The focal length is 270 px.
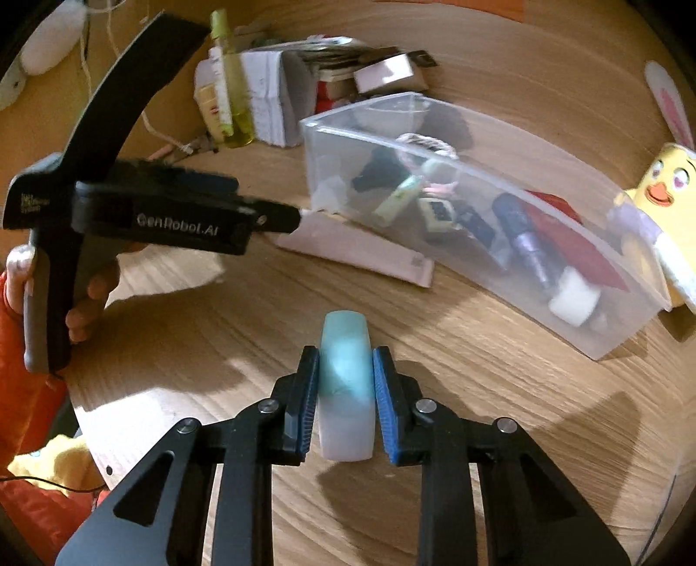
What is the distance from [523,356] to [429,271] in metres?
0.082

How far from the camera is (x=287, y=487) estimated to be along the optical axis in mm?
95

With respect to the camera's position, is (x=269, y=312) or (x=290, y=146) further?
(x=290, y=146)

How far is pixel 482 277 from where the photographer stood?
0.509ft

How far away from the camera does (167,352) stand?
137mm

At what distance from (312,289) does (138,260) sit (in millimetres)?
171

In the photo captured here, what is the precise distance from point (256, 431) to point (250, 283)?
118 mm

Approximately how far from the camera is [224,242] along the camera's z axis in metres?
0.106

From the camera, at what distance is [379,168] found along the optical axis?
0.489 feet

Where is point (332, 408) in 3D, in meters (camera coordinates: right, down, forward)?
(-0.004, 0.048, 0.101)

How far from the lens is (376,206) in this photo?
0.578 ft

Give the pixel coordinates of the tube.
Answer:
(357,253)

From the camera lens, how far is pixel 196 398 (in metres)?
0.121

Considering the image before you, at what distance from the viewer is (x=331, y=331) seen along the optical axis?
0.126 meters

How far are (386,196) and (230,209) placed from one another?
101mm

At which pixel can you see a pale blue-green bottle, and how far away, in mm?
[346,383], 105 mm

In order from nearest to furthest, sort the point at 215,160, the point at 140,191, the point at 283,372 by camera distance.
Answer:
the point at 140,191 < the point at 283,372 < the point at 215,160

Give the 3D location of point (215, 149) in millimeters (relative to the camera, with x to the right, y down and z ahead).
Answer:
(-186, -204, 321)

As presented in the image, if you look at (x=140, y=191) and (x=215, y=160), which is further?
(x=215, y=160)
